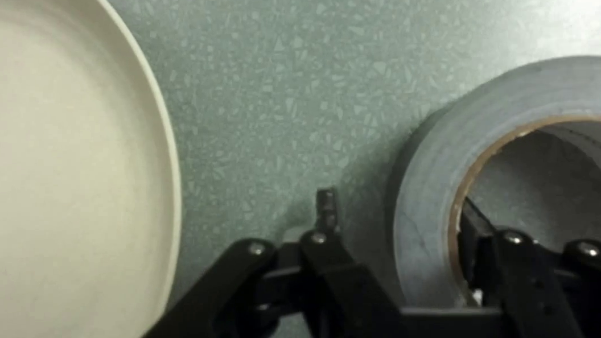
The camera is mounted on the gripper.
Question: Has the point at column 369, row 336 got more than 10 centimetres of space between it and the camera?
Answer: no

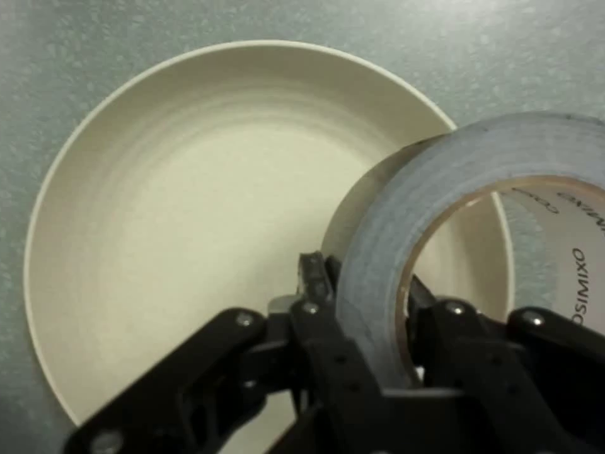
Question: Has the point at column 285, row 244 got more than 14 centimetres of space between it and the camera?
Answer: yes

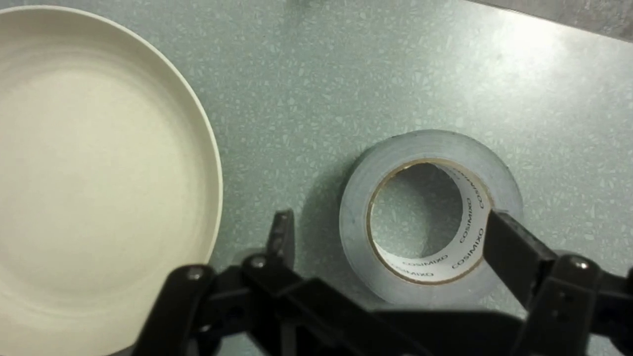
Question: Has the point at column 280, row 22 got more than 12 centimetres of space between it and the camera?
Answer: yes

